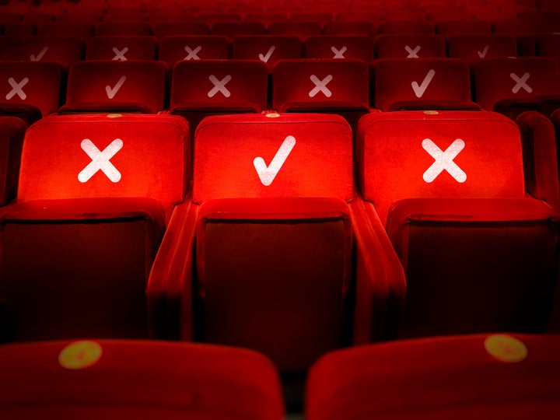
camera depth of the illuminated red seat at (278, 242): 1.87 m
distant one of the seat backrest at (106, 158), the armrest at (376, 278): the seat backrest
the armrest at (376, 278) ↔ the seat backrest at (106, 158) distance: 1.03 m
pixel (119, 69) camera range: 3.24 m
